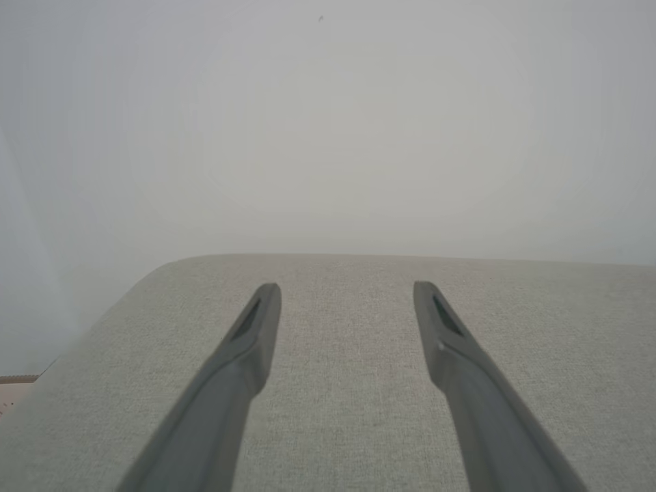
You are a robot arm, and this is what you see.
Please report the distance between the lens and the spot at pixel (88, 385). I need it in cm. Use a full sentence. The spot at pixel (88, 385) sits 30.7 cm from the camera.
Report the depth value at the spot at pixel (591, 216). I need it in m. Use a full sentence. The depth of the spot at pixel (591, 216) is 0.659 m.
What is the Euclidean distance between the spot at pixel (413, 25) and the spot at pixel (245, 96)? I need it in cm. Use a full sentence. The real-world distance between the spot at pixel (413, 25) and the spot at pixel (245, 96) is approximately 29.1 cm.
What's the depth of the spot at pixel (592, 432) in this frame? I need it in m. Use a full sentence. The spot at pixel (592, 432) has a depth from the camera of 0.236 m.
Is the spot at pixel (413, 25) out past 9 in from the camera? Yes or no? Yes
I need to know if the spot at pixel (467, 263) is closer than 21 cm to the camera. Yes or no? No
